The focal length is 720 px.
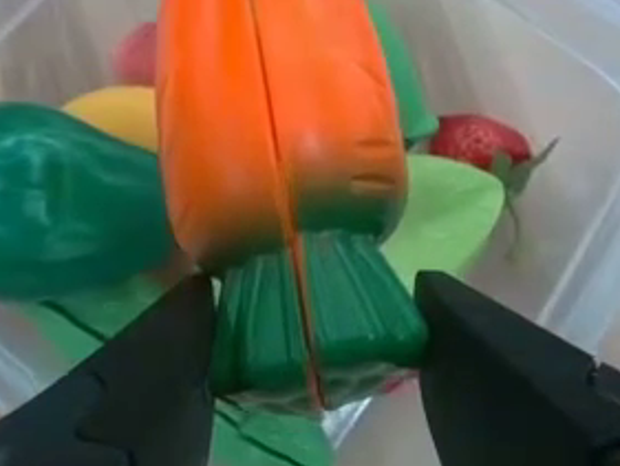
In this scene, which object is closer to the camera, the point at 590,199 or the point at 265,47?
the point at 265,47

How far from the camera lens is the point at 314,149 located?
95 mm

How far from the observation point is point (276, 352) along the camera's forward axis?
0.302 ft

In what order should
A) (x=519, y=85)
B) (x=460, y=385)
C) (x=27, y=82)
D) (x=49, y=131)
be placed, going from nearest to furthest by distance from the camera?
(x=460, y=385) < (x=49, y=131) < (x=27, y=82) < (x=519, y=85)

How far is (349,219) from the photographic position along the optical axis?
0.10 m

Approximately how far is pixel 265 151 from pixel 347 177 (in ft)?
0.04

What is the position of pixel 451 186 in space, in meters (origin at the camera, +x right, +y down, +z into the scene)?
(0.034, -0.012, 0.178)

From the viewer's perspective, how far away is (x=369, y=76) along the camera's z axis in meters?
0.10

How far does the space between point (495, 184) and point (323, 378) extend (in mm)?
103

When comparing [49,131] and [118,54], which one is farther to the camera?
[118,54]

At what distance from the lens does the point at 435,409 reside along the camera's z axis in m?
0.10

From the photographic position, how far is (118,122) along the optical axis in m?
0.20

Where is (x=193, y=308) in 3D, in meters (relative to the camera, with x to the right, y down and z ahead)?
(-0.015, 0.009, 0.090)

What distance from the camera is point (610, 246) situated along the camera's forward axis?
172mm

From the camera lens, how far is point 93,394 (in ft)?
0.22

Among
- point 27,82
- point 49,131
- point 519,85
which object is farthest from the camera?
point 519,85

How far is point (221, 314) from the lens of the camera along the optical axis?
0.318 feet

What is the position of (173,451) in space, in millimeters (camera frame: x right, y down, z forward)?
(-14, 22, 73)

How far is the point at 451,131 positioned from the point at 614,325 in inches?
3.25

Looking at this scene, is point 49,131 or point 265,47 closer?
point 265,47

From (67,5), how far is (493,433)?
219mm

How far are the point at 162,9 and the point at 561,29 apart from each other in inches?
5.23
